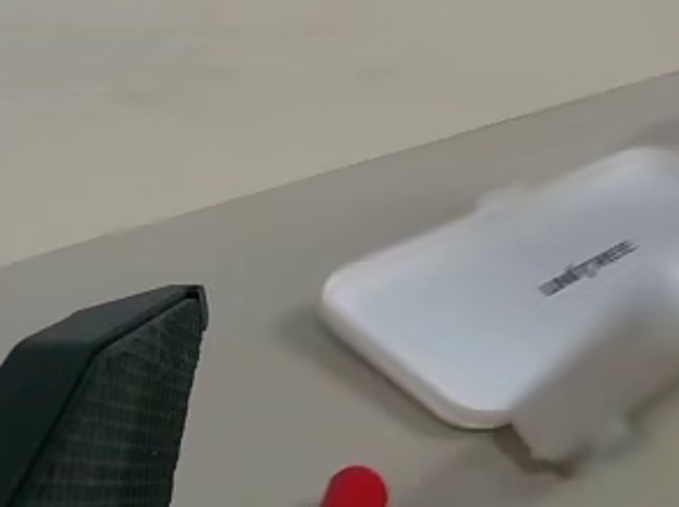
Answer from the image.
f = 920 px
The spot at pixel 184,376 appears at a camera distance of 10 cm.
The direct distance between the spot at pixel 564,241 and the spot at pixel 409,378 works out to 11 cm.
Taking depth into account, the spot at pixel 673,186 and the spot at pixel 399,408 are 19 cm apart.
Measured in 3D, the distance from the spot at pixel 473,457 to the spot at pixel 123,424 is 19 cm.
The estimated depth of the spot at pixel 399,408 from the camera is 28 cm.
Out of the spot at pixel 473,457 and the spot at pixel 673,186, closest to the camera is the spot at pixel 473,457.
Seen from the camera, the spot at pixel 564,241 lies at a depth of 35 cm.
